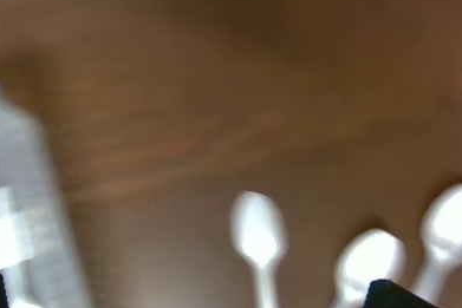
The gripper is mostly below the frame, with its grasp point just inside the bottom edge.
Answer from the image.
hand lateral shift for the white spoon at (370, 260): right: 0.159 meters
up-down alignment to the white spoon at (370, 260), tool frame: down: 0.137 meters
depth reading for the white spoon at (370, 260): 0.324 meters
